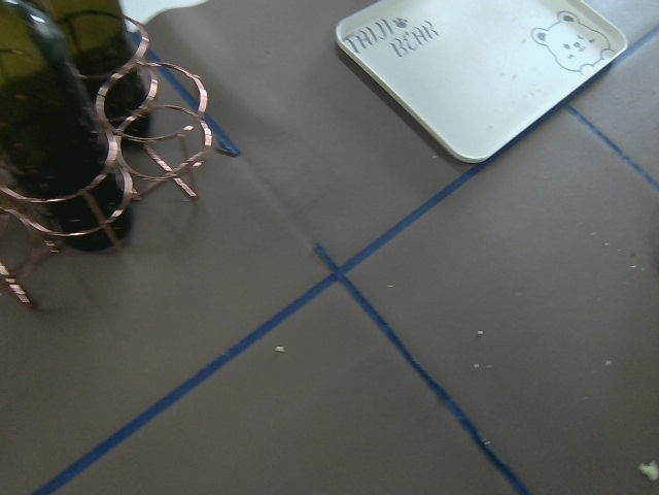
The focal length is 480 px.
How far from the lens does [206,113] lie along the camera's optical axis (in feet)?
1.76

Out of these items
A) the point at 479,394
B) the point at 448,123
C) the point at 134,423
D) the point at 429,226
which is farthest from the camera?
the point at 448,123

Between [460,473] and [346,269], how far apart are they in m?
0.21

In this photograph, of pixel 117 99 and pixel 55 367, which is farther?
pixel 117 99

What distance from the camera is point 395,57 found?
2.042 ft

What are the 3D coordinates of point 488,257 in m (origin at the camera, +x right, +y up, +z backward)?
(0.172, -0.008, -0.520)

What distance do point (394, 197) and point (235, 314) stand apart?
0.22m

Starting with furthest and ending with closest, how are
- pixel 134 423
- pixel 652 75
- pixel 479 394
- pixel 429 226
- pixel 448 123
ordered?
pixel 652 75 > pixel 448 123 > pixel 429 226 > pixel 479 394 > pixel 134 423

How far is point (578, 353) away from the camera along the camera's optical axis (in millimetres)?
489

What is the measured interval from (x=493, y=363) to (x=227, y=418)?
0.846 feet

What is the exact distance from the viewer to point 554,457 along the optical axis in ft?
1.45

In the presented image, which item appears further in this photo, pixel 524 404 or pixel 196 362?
pixel 524 404

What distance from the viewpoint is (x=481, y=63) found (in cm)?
64.1

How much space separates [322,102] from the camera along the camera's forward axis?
1.874 ft

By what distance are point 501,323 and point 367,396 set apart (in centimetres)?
16.2

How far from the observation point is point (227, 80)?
0.56 meters

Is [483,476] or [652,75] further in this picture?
[652,75]

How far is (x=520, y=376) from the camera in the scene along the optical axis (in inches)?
18.44

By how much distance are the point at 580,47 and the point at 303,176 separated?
0.47 m

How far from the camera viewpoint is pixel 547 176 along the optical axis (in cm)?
58.0

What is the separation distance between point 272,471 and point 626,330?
39.3 centimetres

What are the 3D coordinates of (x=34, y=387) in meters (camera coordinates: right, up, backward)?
(-0.246, -0.114, -0.397)

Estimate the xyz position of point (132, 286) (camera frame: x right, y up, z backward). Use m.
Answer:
(-0.183, -0.033, -0.444)
